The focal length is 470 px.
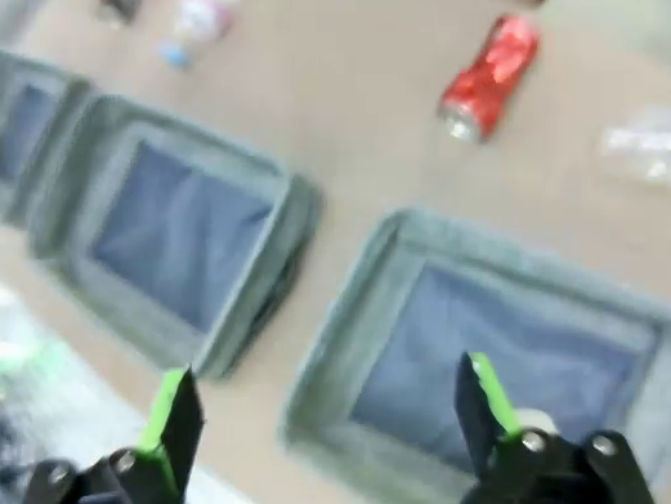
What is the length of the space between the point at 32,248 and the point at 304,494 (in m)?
0.402

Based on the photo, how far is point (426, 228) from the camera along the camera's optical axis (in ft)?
1.207

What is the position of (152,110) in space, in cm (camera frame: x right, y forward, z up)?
(-19.1, 45.6, 14.9)

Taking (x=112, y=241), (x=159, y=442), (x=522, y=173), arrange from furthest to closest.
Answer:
(x=112, y=241), (x=522, y=173), (x=159, y=442)

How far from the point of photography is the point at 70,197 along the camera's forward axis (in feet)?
1.642

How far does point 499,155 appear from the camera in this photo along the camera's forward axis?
1.371 ft

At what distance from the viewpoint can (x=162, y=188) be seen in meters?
0.512

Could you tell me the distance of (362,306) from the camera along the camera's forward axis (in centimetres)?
41.3

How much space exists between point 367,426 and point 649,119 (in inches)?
15.68

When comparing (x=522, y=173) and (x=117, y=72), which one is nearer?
(x=522, y=173)

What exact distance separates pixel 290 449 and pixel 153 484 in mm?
268

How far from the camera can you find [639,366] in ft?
1.074

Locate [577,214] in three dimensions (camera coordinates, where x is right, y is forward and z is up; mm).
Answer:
(217, 386, 33)

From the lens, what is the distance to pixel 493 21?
448mm

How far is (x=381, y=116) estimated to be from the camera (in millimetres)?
460

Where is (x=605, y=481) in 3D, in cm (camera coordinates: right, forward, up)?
(5.7, 7.9, -4.7)

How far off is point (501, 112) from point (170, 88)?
1.304 feet

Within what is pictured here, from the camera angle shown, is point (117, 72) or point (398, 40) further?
point (117, 72)

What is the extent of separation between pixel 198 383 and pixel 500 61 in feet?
1.414

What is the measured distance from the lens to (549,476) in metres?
0.088

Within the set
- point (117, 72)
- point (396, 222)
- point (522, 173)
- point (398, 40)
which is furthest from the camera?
point (117, 72)

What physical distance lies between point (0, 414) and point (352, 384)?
2.407ft

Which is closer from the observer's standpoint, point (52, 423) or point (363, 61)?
point (363, 61)
